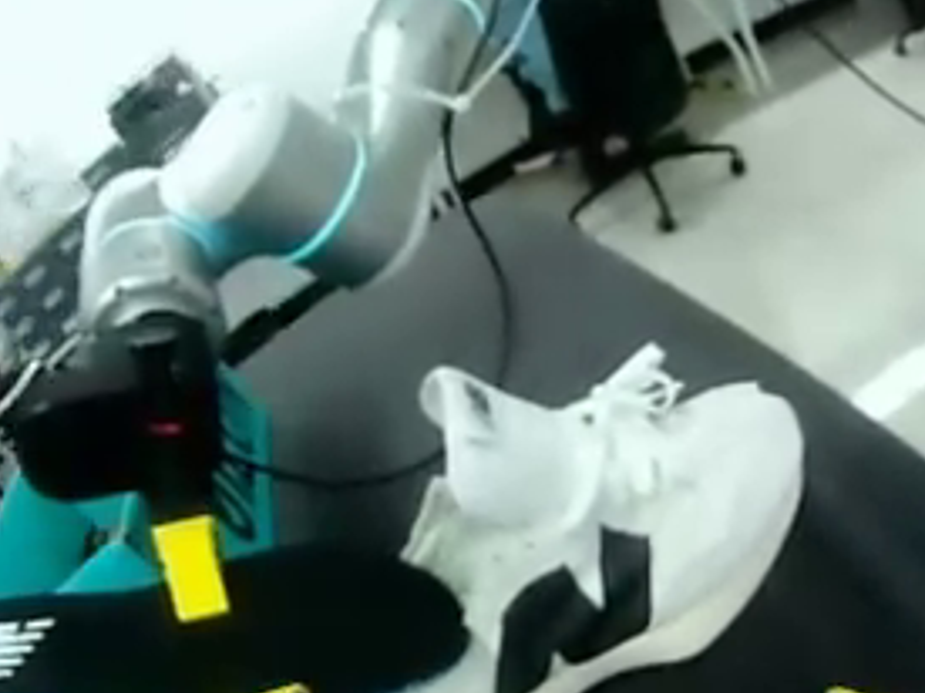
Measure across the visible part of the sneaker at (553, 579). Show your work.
Real span ≈ 16.1 cm
Edge pixels: (413, 538), (726, 631)
Span in the image = √((726 − 413)² + (631 − 538)²) = 327 px
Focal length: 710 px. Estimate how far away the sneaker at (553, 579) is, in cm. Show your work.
Distance = focal length × real span / span in the image = 710 × 16.1 / 327 = 35.0 cm
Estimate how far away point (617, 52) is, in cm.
194.0
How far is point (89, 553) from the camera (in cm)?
69.1
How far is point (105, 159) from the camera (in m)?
2.22
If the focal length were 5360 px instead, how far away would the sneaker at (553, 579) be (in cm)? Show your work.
Distance = focal length × real span / span in the image = 5360 × 16.1 / 327 = 263.9 cm
